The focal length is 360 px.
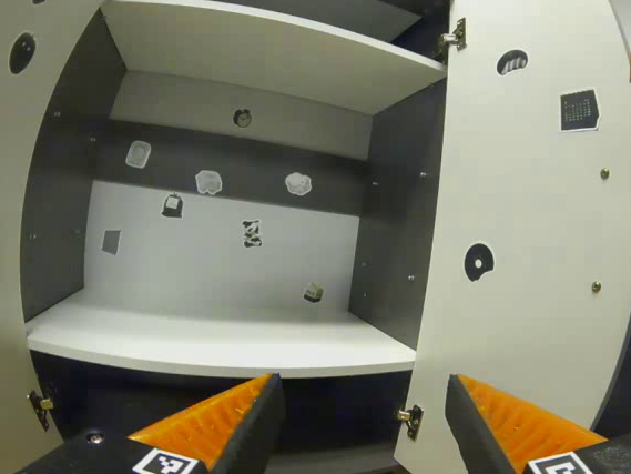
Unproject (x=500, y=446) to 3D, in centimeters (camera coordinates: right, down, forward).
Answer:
(5.2, 7.3, 7.8)

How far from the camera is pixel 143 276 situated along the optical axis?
543 mm

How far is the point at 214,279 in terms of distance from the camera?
574 mm

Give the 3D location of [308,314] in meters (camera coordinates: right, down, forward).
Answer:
(-0.013, 0.146, 0.576)

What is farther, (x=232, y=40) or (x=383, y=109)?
(x=383, y=109)

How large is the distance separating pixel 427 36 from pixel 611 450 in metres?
0.605

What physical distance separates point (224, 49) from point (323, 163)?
0.281m

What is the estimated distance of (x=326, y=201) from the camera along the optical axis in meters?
0.615

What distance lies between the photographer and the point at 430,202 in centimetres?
42.2

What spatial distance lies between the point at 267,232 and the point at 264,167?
0.411 ft

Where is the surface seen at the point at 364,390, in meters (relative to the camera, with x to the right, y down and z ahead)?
(0.068, 0.272, 0.503)

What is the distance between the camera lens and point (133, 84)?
0.515m

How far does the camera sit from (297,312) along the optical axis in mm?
587

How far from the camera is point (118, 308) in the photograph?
1.502 ft

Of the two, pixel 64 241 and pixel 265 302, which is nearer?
pixel 64 241

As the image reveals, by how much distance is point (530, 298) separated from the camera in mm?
246

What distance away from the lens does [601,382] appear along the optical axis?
0.166 meters

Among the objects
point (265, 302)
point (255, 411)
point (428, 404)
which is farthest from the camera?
point (265, 302)

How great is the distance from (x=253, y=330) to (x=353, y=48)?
44.6cm

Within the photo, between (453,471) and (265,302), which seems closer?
(453,471)

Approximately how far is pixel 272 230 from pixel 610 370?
0.523 meters

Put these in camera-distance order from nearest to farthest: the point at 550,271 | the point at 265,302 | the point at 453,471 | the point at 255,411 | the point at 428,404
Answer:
the point at 255,411
the point at 550,271
the point at 453,471
the point at 428,404
the point at 265,302
